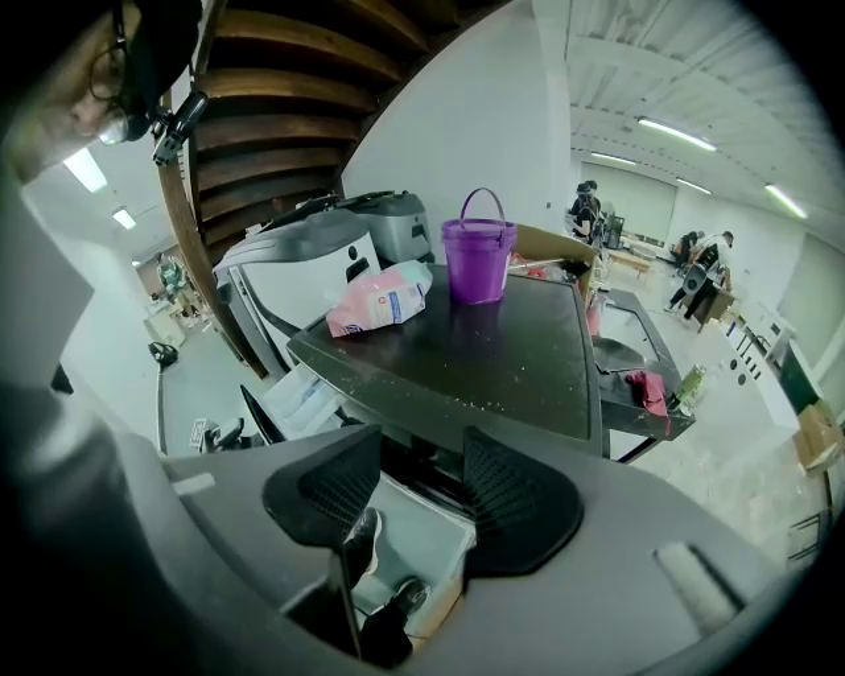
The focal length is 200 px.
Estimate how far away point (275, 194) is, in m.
1.148
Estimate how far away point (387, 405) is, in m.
0.264
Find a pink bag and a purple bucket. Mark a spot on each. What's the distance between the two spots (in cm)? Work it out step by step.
Pink bag: at (378, 297), depth ≈ 36.6 cm
Purple bucket: at (478, 258), depth ≈ 38.1 cm
Offset in the image plane ≈ 21.4 cm
Depth offset = 38.1 - 36.6 = 1.5 cm
Total distance = sqrt(offset in the image plane^2 + depth offset^2) = sqrt(21.4^2 + 1.5^2) = 21.5 cm
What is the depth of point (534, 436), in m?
0.206
